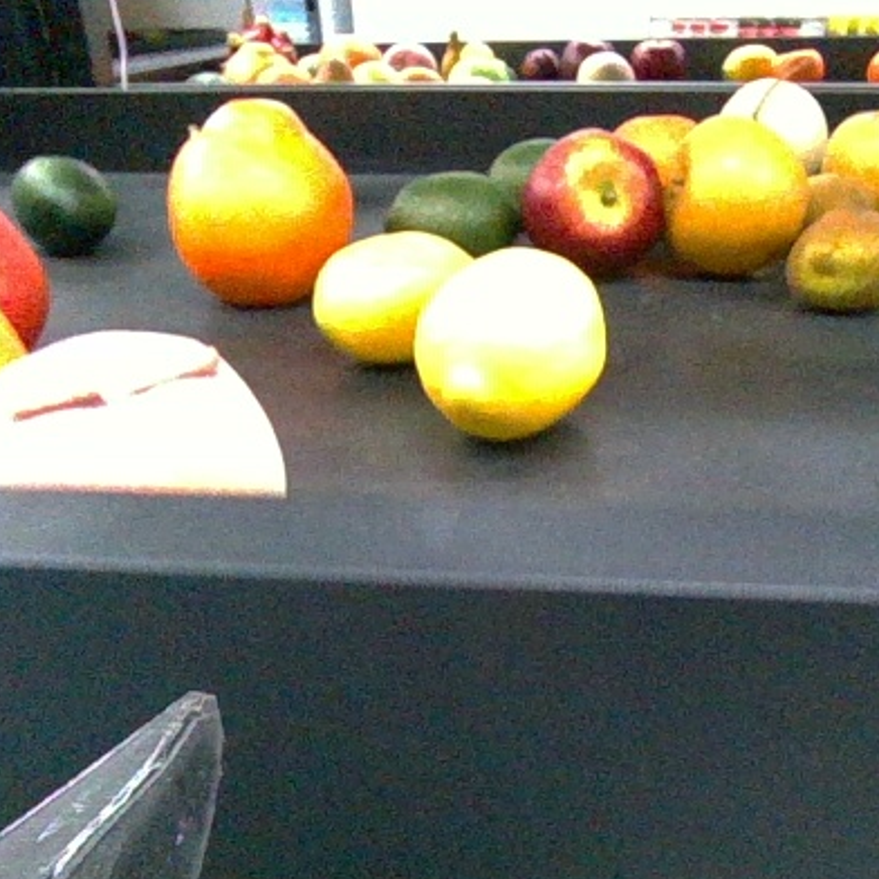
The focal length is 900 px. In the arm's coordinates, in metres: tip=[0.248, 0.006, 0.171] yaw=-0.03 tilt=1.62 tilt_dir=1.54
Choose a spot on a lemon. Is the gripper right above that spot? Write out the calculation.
Lemon: at (510, 337)
Spot straight below the gripper: below the image
Gap right in the image ≈ -0.015 m
Gap up in the image ≈ 0.238 m
Image right, in the arm's axes = (cos(yaw), sin(yaw)) = (cos(-0.03), sin(-0.03)) = (1.000, -0.030)
Image up, in the arm's axes = (-sin(yaw), cos(yaw)) = (0.030, 1.000)
Move = gap right · image right + gap up · image up = -0.015 · (1.000, -0.030) + 0.238 · (0.030, 1.000) = (-0.008, 0.238) m
New position = tip + move = (0.248, 0.006) + (-0.008, 0.238) = (0.240, 0.244) m
Distance to move = √((-0.008)² + 0.238²) = 0.238 m
Lined up (within 0.02 m)? 0.238 ≥ 0.02, so no
